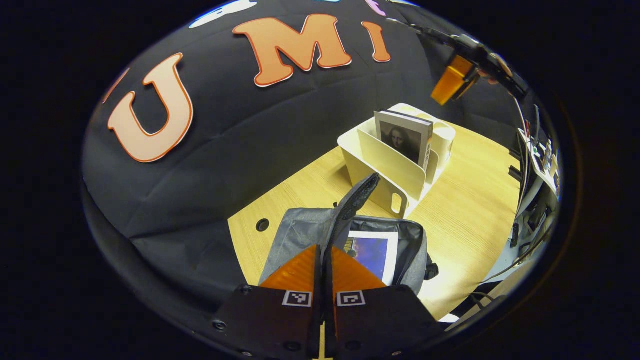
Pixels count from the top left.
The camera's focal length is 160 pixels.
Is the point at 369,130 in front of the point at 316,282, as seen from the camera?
no
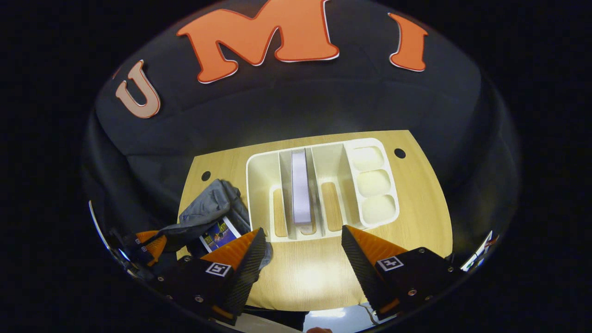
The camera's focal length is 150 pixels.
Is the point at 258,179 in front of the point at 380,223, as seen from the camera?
no
